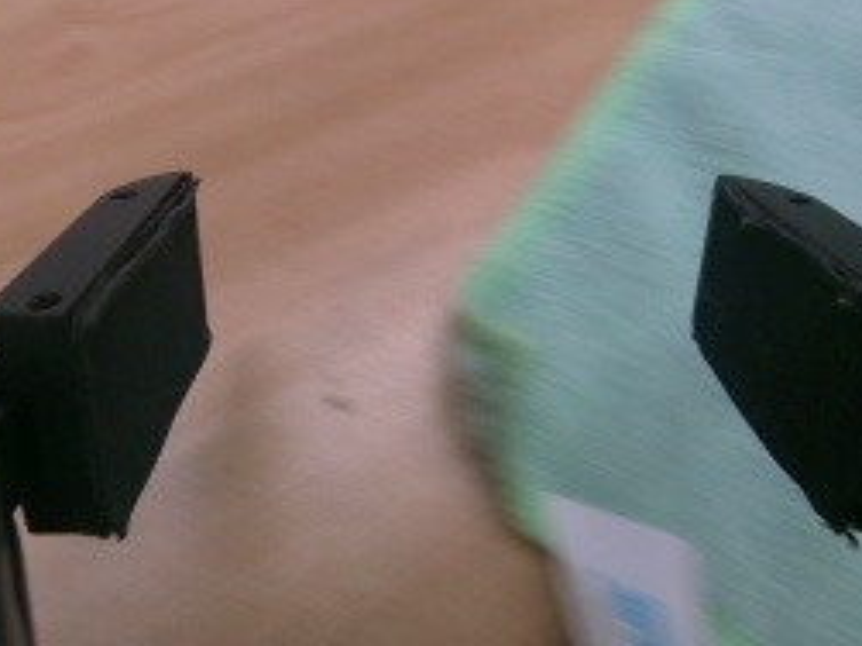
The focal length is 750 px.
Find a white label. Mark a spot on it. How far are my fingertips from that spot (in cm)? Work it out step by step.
Where the fingertips would meet: at (438, 201), depth ≈ 10.8 cm
White label: at (626, 578), depth ≈ 11.6 cm
Ahead = object depth - fingertip depth = 11.6 - 10.8 = 0.8 cm
Right of the fingertips ≈ 3.0 cm
Down from the fingertips ≈ 5.9 cm
Total distance = √(ahead² + right² + down²) = √(0.8² + 3.0² + 5.9²) = 6.7 cm
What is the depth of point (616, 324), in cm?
13.4
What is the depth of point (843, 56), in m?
0.161
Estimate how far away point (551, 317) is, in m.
0.134
